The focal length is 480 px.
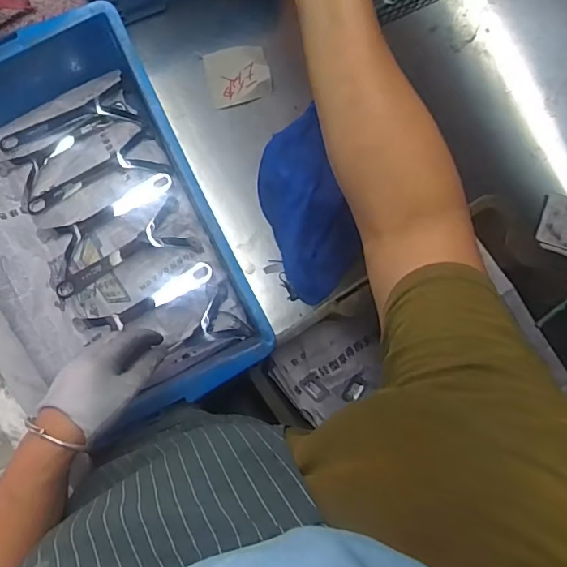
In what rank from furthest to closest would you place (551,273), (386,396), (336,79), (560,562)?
1. (551,273)
2. (336,79)
3. (386,396)
4. (560,562)

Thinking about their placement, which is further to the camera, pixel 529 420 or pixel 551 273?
pixel 551 273

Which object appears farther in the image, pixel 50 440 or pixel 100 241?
pixel 100 241

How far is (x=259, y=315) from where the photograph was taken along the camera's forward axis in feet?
1.883

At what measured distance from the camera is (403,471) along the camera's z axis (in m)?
0.251

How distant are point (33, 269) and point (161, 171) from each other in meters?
0.240

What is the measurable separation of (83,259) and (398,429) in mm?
554

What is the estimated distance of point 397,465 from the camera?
0.254 m

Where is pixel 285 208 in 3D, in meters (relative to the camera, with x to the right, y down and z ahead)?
(0.000, -0.115, 0.731)

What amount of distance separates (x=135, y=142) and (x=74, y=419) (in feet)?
1.507

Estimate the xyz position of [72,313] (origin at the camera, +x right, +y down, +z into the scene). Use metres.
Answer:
(-0.315, 0.045, 0.685)

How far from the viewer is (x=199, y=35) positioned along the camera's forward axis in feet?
2.519

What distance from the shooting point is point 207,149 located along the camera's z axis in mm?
771

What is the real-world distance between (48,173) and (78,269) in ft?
0.509

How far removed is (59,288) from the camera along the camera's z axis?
683mm

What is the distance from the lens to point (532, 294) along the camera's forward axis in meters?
0.670

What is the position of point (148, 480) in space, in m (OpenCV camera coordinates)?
(-0.096, 0.139, 0.334)

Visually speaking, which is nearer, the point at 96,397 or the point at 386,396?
the point at 386,396

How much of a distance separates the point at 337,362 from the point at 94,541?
461mm

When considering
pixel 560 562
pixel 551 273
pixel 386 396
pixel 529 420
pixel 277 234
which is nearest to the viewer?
pixel 560 562

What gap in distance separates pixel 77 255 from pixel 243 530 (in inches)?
21.03

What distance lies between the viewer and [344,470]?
275mm

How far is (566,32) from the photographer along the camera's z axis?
0.881 m
